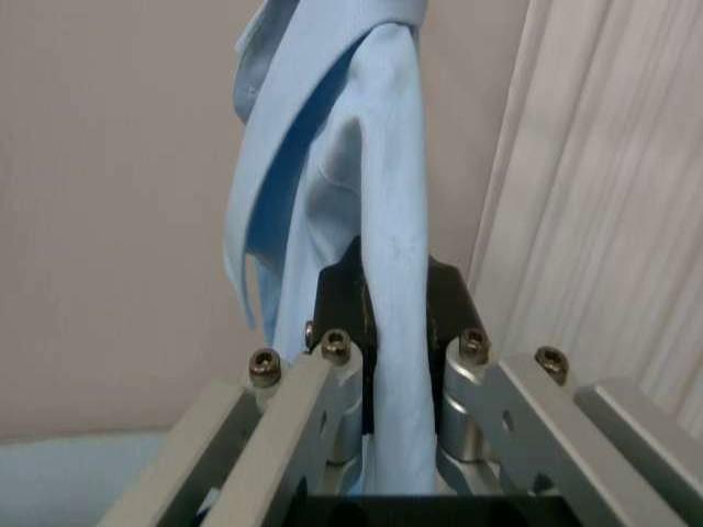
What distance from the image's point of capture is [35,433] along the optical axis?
2.165 feet

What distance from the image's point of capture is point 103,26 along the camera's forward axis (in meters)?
0.462

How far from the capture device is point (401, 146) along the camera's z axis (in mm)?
114

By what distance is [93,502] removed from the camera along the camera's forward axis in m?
0.597

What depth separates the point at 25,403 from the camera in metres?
0.636

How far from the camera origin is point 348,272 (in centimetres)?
12.4
